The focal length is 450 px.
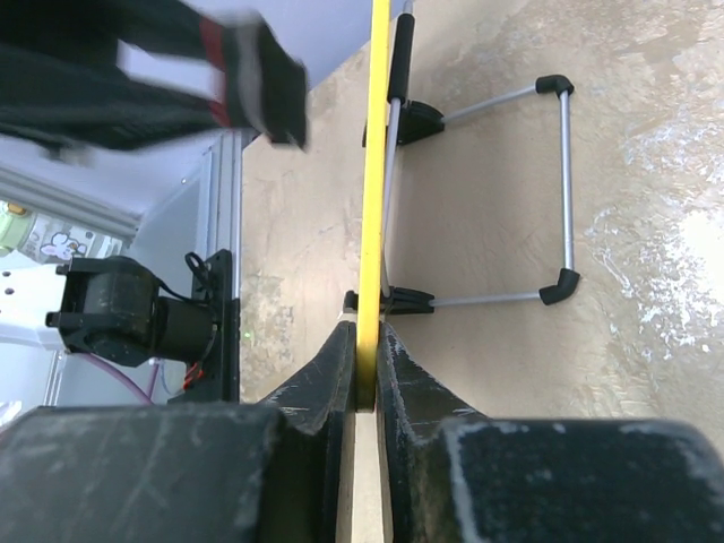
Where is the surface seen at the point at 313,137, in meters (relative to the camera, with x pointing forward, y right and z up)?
(0.479, -0.062, 0.152)

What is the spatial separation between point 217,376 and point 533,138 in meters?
0.360

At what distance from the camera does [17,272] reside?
36.4 cm

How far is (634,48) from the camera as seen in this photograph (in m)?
0.274

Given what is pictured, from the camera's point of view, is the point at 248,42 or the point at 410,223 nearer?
the point at 248,42

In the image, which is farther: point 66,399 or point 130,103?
point 66,399

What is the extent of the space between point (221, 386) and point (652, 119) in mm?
414

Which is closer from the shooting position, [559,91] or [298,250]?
[559,91]

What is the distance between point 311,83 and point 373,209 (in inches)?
18.75

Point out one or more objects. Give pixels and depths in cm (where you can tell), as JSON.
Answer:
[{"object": "thin wire stand", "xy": [567, 181]}, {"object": "board", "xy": [377, 170], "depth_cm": 13.2}]

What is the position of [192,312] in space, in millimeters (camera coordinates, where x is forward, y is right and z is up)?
(450, -181, -35)

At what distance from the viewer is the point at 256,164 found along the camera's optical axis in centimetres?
54.6

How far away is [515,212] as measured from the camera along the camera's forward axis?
296 millimetres

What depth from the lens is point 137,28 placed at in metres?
0.161

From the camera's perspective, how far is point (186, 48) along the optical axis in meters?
0.173

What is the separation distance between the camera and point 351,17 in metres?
0.470

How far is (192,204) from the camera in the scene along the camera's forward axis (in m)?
0.624

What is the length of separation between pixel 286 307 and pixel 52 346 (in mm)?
199
